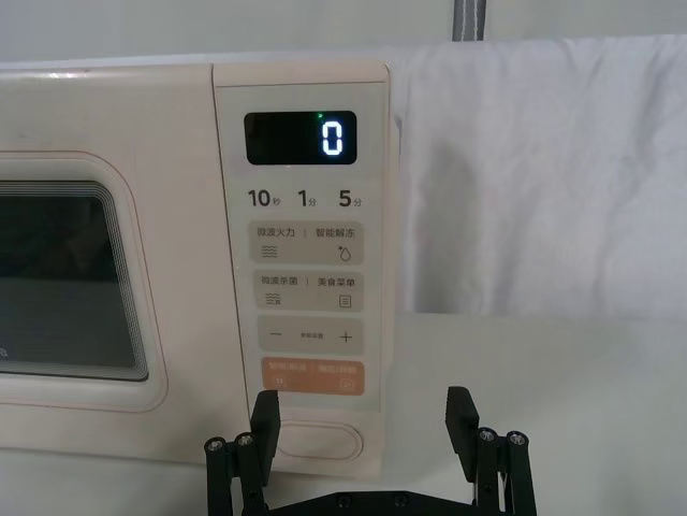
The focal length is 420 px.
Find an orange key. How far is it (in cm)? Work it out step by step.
Position in the image: (315, 376)
Endpoints: (262, 373), (364, 379)
Size in pixels = √((364 − 262)² + (379 − 373)²) = 102 px
True size ≈ 5.9 cm
Depth = focal length × true size ÷ size in pixels = 420 × 5.9 ÷ 102 = 24.3 cm
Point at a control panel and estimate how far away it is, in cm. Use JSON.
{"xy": [309, 247], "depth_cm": 21.5}
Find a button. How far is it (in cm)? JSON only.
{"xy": [321, 441], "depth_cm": 25.7}
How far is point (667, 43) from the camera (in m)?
0.453
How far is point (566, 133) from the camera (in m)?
0.500
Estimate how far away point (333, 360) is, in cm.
23.6
